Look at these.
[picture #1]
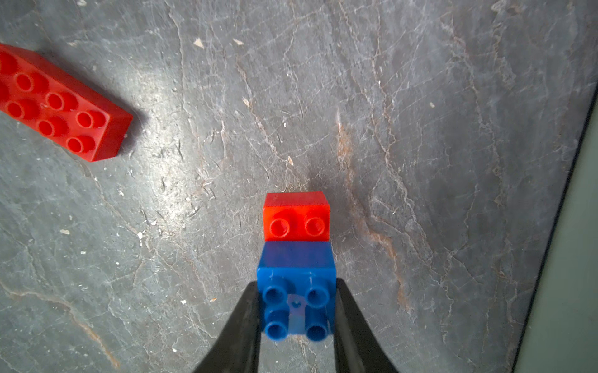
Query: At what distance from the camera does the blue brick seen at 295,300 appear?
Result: around 84 millimeters
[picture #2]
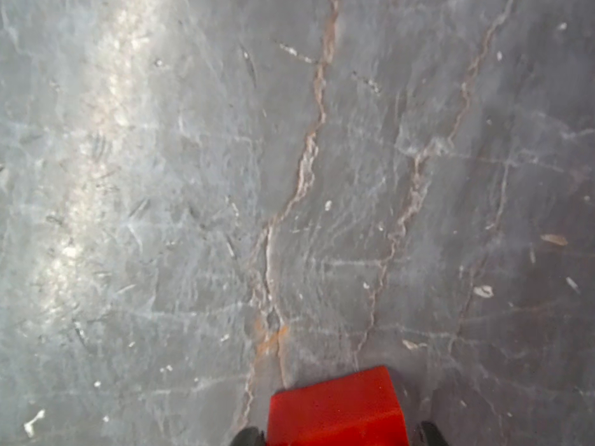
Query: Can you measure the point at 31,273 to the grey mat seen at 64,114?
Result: around 38 millimeters
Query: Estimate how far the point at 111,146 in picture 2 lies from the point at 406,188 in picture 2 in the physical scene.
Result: around 70 millimeters
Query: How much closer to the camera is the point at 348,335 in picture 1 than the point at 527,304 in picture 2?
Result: 40 millimeters
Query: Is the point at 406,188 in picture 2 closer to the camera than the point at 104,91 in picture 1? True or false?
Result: true
